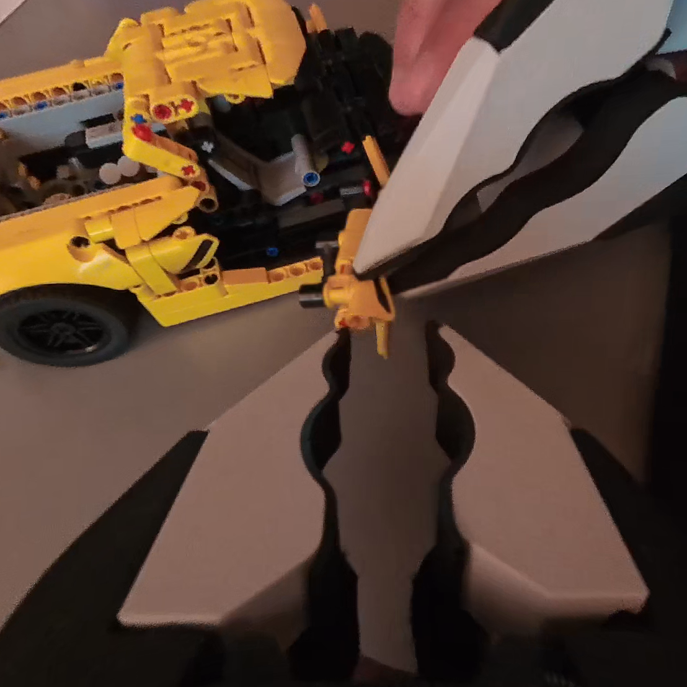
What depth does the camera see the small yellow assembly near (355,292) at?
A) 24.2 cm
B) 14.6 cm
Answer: B) 14.6 cm
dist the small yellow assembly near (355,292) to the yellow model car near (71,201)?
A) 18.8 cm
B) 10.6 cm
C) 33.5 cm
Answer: B) 10.6 cm
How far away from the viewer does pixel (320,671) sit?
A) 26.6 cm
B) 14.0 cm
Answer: B) 14.0 cm
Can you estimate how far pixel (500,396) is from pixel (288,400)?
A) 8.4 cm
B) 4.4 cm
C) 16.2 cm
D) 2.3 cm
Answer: B) 4.4 cm
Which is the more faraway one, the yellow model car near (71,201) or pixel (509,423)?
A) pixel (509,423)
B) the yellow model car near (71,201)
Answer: B) the yellow model car near (71,201)
